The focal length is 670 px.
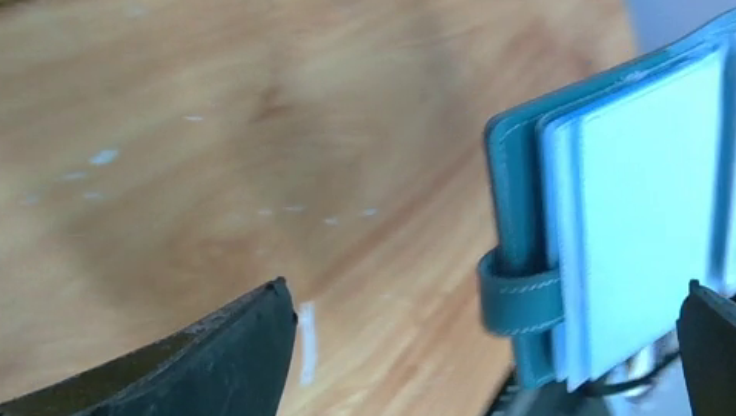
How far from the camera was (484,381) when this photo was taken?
37.4 centimetres

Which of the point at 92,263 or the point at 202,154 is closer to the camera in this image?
the point at 92,263

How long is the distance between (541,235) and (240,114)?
0.488 feet

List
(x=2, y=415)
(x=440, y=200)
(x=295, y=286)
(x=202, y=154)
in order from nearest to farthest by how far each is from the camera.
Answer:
(x=2, y=415)
(x=202, y=154)
(x=295, y=286)
(x=440, y=200)

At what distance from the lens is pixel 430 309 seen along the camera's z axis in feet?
1.144

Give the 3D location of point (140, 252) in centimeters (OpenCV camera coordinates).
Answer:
(-7.4, 1.5, 23.9)

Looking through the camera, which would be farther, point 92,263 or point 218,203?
point 218,203

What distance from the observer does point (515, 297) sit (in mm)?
174

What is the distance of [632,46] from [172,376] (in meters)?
0.670

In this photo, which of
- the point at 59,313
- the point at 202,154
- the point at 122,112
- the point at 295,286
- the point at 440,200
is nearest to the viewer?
the point at 59,313

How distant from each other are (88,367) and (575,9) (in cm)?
48.1

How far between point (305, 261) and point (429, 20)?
0.174 metres

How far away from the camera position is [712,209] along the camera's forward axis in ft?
0.639

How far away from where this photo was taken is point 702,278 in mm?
206

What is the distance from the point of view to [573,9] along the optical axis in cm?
55.3

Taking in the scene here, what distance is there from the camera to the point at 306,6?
12.34 inches

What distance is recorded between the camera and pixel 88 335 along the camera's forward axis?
0.730 feet

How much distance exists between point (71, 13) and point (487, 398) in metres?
0.274

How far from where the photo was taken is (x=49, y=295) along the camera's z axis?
0.711 feet

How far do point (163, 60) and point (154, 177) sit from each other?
0.143 feet

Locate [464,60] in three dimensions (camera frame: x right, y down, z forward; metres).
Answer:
(0.060, -0.091, 0.409)

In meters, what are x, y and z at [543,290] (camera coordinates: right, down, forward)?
(0.047, 0.022, 0.175)

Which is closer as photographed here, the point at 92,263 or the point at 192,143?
the point at 92,263
